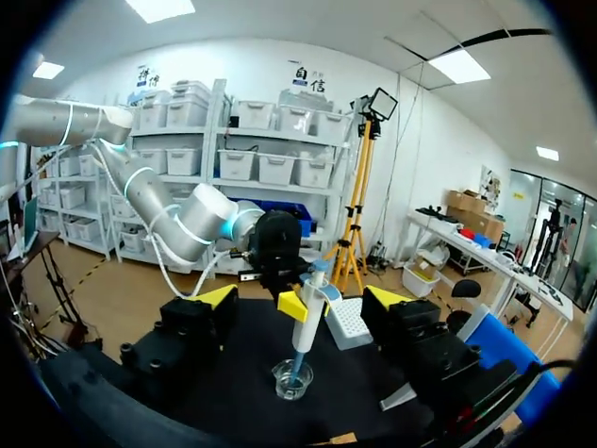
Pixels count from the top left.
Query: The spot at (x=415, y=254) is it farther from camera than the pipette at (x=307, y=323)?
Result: yes
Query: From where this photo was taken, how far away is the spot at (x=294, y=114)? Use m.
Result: 1.428 metres
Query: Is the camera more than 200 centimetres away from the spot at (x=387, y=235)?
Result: yes
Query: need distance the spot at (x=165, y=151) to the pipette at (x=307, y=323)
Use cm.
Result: 183.6 centimetres
